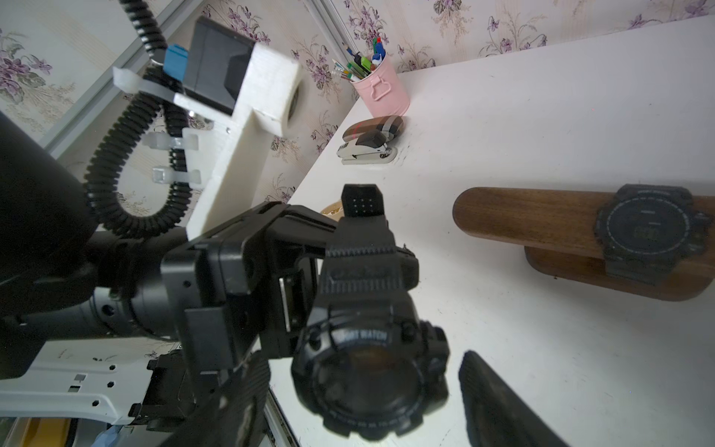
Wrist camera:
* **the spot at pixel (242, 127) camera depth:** 108 mm.
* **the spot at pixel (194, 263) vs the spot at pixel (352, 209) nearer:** The spot at pixel (194, 263).
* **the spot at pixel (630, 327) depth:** 220 mm.
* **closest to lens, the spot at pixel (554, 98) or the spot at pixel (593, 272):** The spot at pixel (593, 272).
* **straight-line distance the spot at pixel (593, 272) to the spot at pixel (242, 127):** 313 mm.
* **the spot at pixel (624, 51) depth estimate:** 351 mm.
